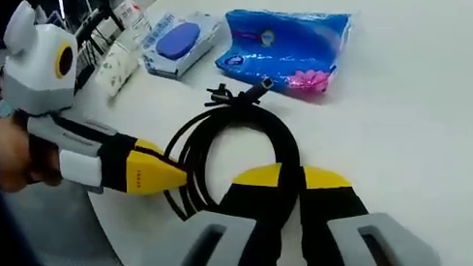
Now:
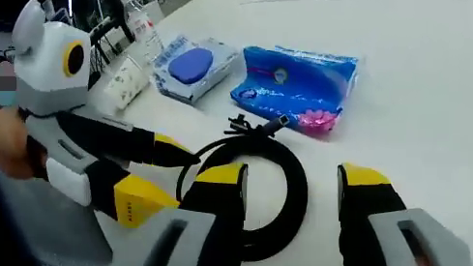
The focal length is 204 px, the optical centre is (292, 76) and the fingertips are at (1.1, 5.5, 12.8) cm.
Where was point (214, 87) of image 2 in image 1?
[200, 59]
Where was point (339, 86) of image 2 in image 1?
[330, 42]
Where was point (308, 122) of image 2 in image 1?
[298, 84]
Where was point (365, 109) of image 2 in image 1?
[360, 67]
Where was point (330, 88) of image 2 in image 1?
[321, 45]
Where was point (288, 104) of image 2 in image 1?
[277, 67]
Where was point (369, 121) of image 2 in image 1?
[365, 80]
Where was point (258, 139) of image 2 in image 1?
[242, 108]
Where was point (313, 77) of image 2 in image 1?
[302, 36]
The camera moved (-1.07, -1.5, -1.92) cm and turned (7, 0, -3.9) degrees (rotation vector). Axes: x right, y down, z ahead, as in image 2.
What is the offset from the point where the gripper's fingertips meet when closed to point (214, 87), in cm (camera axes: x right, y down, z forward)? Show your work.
In image 1: (200, 59)
Lens distortion: too large to triangulate
Depth by eye ≈ 26.4 cm
Right of the camera ≈ -10.6 cm
Down from the camera ≈ 1.5 cm
Offset = (right, down, depth) - fingertips = (-10.6, 1.5, 26.4) - (1.1, 5.5, 12.8) = (-11.7, -4.0, 13.6) cm
Between the fingers? no
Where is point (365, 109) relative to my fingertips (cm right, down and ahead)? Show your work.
In image 1: (360, 67)
Lens distortion: too large to triangulate
Depth by eye ≈ 18.6 cm
Right of the camera ≈ 7.0 cm
Down from the camera ≈ 3.2 cm
Offset = (right, down, depth) - fingertips = (7.0, 3.2, 18.6) - (1.1, 5.5, 12.8) = (5.9, -2.3, 5.8) cm
Between the fingers? no
